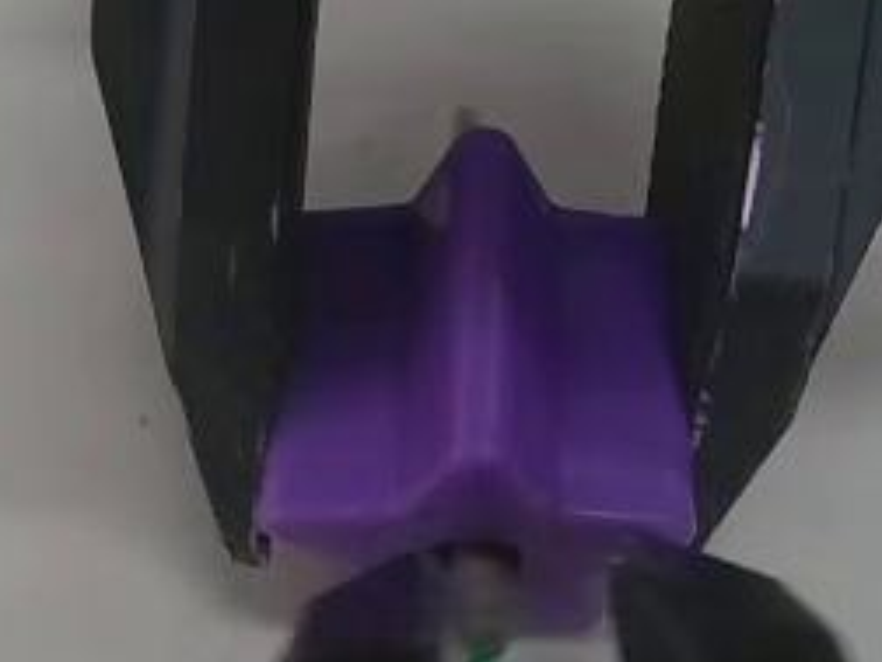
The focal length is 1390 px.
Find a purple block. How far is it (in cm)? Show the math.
Location: (481, 380)
Edge pixels: (295, 345), (679, 403)
Size in the image = sqrt((679 - 295)^2 + (403 - 345)^2) = 388 px
True size ≈ 2.9 cm
Depth = focal length * true size / size in the image = 1390 * 2.9 / 388 = 10.4 cm
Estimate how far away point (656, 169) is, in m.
0.11
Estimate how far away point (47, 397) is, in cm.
12.8
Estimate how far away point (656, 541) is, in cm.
10.0
